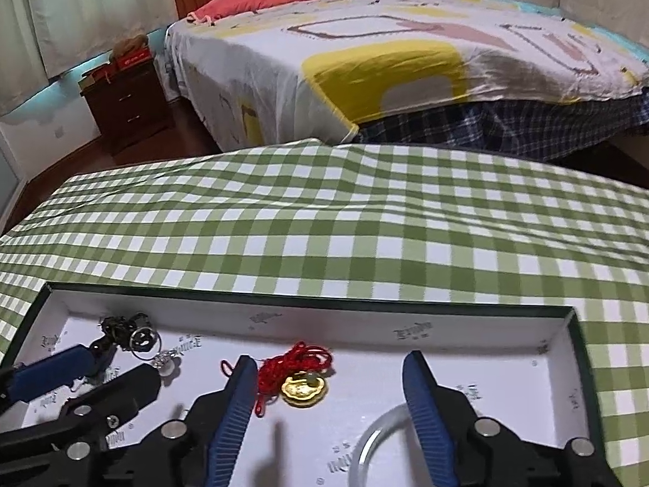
Test: the gold pendant at 306,388 width greater than 0.4 in? Return a boolean. -> True
